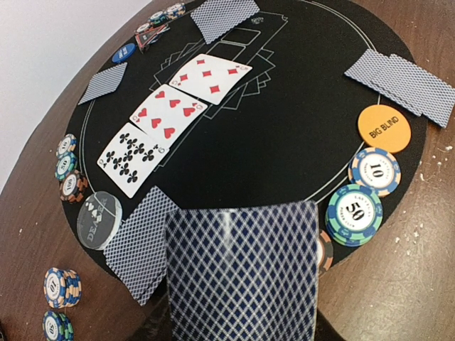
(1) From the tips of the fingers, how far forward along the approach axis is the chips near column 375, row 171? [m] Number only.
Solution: 0.083
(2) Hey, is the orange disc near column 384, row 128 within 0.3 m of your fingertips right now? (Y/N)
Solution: Y
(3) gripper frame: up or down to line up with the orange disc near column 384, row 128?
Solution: up
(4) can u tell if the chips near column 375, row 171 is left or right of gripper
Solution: right
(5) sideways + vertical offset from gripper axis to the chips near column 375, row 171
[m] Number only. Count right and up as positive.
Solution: [0.103, 0.026]
